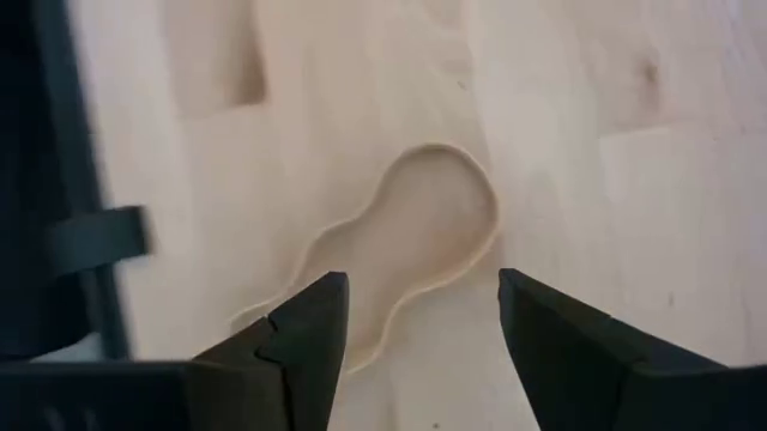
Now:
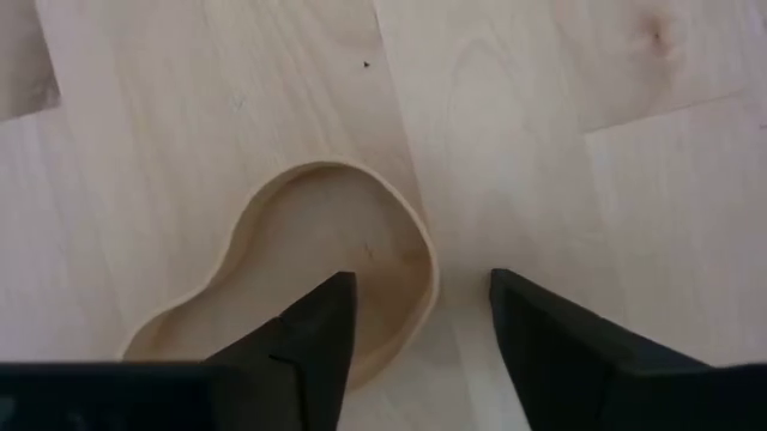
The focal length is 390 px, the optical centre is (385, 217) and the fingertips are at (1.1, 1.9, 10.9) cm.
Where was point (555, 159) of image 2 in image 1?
[579, 154]
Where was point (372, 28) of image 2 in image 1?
[465, 58]
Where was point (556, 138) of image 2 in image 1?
[580, 140]
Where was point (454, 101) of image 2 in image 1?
[516, 111]
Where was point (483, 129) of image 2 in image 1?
[534, 131]
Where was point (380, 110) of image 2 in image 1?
[468, 116]
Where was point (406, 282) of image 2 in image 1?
[476, 222]
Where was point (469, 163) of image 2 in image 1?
[523, 152]
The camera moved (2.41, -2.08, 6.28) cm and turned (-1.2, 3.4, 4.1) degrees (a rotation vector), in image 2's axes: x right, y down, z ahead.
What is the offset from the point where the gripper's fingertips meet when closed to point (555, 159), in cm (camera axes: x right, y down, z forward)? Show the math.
Match in image 1: (579, 154)
Lens distortion: small, but there's too little parallax to triangulate reliably
Depth ≈ 10.7 cm
Right of the camera = (x − centre x) × depth ÷ focal length = (555 − 385) × 10.7 ÷ 390 = 4.7 cm
Down from the camera = (y − centre y) × depth ÷ focal length = (159 − 217) × 10.7 ÷ 390 = -1.6 cm
From the fingertips = (right, down, depth) − fingertips = (4.7, -1.6, 10.7) − (1.1, 1.9, 10.9) = (3.6, -3.5, -0.2) cm
Between the fingers? no
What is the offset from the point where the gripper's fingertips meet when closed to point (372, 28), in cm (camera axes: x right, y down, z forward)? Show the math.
Match in image 1: (465, 58)
Lens distortion: small
Without the rotation = (465, 58) rotated by (1.2, -3.4, -4.1) degrees = (430, 45)
Parallax in x = 430 − 372 = 58 px
Pixels from centre = 430 − 385 = 45 px
Depth = (focal length × move right − pixels from centre × move ahead) ÷ parallax = (390 × 2.41 − 45 × 6.28) ÷ 58 = (939.9 − 282.6) ÷ 58 = 657.3 ÷ 58 = 11.3 cm
Right of the camera = (x − centre x) × depth ÷ focal length = (372 − 385) × 11.3 ÷ 390 = -0.4 cm
Down from the camera = (y − centre y) × depth ÷ focal length = (28 − 217) × 11.3 ÷ 390 = -5.5 cm
From the fingertips = (right, down, depth) − fingertips = (-0.4, -5.5, 11.3) − (1.1, 1.9, 10.9) = (-1.5, -7.4, 0.4) cm
Between the fingers? no
